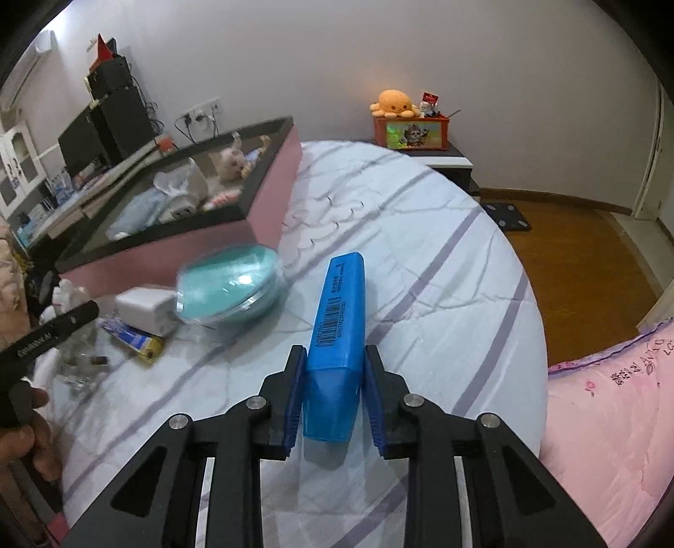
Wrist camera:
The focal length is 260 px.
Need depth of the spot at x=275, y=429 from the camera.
2.6 in.
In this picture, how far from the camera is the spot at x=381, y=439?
2.6 in.
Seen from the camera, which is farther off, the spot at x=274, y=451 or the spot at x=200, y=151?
The spot at x=200, y=151.
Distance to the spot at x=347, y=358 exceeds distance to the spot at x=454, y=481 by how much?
2.3 in.
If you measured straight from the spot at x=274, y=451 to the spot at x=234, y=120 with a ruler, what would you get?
56.3 in.
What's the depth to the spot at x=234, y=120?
41.6 in.
